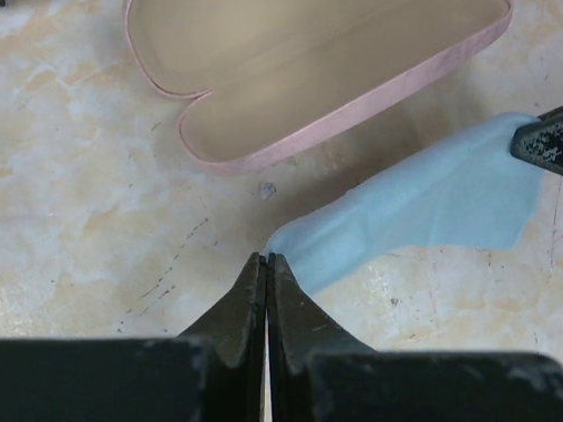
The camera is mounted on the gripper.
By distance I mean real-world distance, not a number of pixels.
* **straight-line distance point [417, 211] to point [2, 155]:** 7.2 inches.
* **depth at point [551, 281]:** 9.9 inches.
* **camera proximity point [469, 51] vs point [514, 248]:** Point [469, 51].
